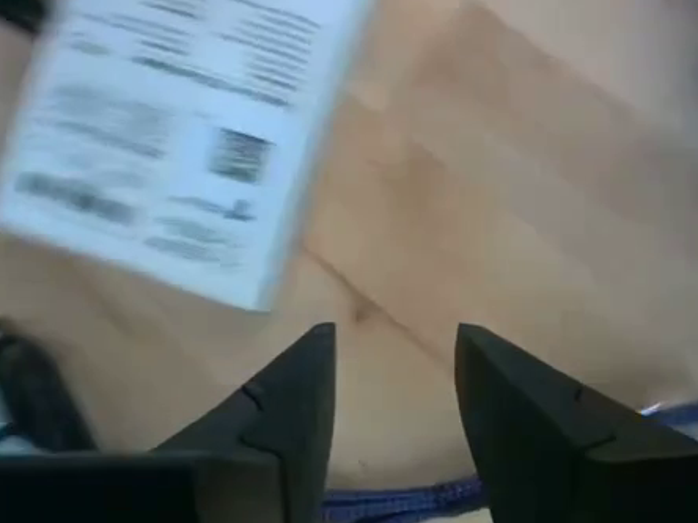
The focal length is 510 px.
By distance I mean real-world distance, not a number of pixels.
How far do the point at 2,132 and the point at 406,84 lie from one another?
12.9 cm

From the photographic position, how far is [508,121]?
14.6 centimetres

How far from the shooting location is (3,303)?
16.4 cm

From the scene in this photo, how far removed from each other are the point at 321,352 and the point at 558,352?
3.32 inches

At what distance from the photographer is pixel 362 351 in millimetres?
150

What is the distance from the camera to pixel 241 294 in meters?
0.14

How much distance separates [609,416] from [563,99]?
0.11 metres

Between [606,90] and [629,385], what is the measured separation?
0.274 feet

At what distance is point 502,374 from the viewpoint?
0.08 m

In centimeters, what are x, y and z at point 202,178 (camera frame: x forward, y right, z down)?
(14.2, -4.1, -2.3)

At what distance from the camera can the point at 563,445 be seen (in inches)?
2.49

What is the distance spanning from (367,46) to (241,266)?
0.07m

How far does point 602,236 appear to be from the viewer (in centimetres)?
14.2

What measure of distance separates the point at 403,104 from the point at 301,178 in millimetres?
38

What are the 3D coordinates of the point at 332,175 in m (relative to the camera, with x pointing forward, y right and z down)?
(0.152, -0.005, -0.026)

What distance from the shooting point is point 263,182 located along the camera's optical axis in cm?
14.0

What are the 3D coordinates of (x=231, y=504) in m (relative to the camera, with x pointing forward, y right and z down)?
(0.040, -0.009, 0.019)

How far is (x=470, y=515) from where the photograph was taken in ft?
0.47
